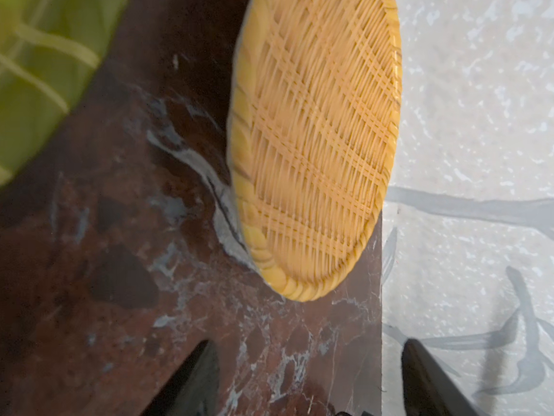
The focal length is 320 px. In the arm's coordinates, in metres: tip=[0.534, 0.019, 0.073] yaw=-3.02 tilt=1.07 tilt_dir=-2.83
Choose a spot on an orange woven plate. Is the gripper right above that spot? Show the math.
Orange woven plate: at (316, 81)
Going straight down, the gripper lands at: (180, 294)
Error right in the image ≈ 0.087 m
Error up in the image ≈ 0.069 m
Image right, in the arm's axes = (cos(yaw), sin(yaw)) = (cos(-3.02), sin(-3.02)) = (-0.993, -0.121)
Image up, in the arm's axes = (-sin(yaw), cos(yaw)) = (0.121, -0.993)
Move = error right × image right + error up × image up = 0.087 × (-0.993, -0.121) + 0.069 × (0.121, -0.993) = (-0.078, -0.079) m
Target = tip + move = (0.534, 0.019) + (-0.078, -0.079) = (0.456, -0.060) m
Distance to move = √((-0.078)² + (-0.079)²) = 0.111 m
Lined up (within 0.02 m)? 0.111 ≥ 0.02, so no
